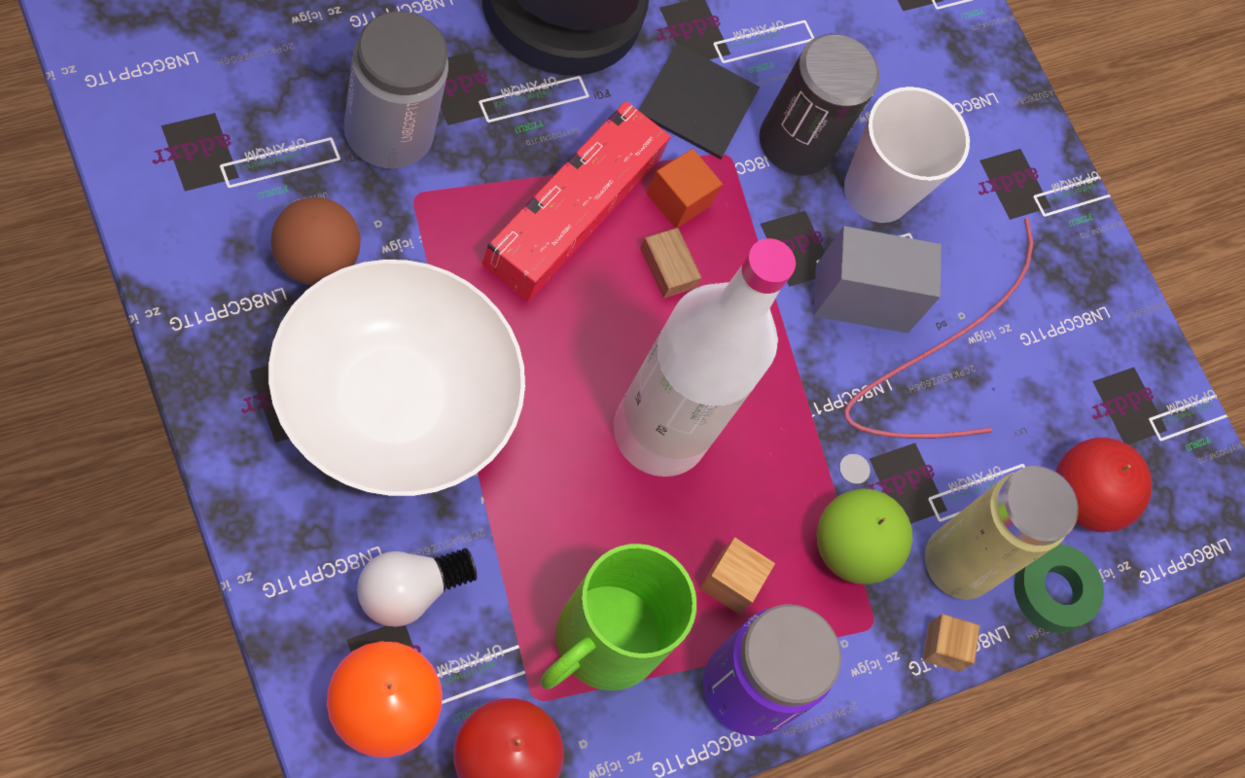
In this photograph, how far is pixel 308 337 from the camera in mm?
1297

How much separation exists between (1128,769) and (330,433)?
4.825 ft

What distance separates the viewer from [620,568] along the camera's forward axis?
1.247 metres

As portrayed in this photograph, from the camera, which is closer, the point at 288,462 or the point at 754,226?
the point at 288,462

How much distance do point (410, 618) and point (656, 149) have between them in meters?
0.435

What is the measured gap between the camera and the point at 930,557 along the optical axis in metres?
1.341

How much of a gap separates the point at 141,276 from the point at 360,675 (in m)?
0.363

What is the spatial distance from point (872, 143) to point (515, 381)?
0.344 m

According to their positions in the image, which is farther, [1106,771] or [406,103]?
[1106,771]

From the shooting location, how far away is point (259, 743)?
2121 millimetres

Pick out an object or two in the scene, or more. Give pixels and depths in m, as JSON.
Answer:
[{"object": "mug", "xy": [626, 615], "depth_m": 1.285}]

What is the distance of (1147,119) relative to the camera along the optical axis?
2.768 meters

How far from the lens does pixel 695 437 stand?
1.259m

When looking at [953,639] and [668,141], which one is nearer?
[953,639]

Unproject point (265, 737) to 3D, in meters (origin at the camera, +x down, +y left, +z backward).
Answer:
(0.426, 0.436, -2.125)

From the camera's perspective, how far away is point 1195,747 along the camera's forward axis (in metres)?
2.379

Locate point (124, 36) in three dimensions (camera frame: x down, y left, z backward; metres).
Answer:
(-0.280, 0.395, -1.382)

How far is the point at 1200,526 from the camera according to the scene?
142.1 centimetres
